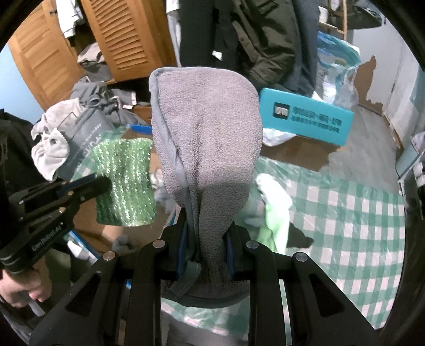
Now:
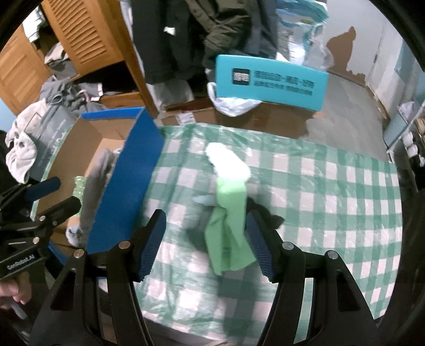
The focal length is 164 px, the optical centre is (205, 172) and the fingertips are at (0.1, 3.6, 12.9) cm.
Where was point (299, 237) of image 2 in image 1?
[323, 256]
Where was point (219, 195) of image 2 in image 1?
[267, 218]
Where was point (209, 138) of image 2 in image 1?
[257, 168]
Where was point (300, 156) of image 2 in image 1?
[328, 189]
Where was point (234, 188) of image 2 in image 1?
[279, 213]
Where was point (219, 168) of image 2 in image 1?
[268, 196]
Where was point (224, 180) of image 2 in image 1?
[271, 206]
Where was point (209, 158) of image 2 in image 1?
[258, 187]
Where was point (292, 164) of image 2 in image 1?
[321, 195]
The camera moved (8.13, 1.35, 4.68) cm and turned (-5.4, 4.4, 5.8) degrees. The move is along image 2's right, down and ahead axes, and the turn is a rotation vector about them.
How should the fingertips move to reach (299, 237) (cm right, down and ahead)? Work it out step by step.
In image 1: (323, 256)
Lens distortion: too large to triangulate
Estimated depth ≈ 24.1 cm
Right of the camera ≈ 16.8 cm
Down from the camera ≈ 11.7 cm
From the fingertips = (right, down, depth) − fingertips = (16.8, 11.7, 24.1) − (0.1, 3.6, 12.9) = (16.7, 8.1, 11.2) cm
Between the fingers? no
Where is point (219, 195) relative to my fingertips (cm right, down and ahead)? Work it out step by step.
In image 1: (267, 218)
Lens distortion: too large to triangulate
Estimated depth ≈ 25.9 cm
Right of the camera = (x − centre x) × depth ÷ focal length = (219 − 205) × 25.9 ÷ 164 = 2.2 cm
Down from the camera = (y − centre y) × depth ÷ focal length = (195 − 172) × 25.9 ÷ 164 = 3.6 cm
From the fingertips = (right, down, depth) − fingertips = (2.2, 3.6, 25.9) − (0.1, 3.6, 12.9) = (2.1, 0.0, 13.0) cm
Between the fingers? no
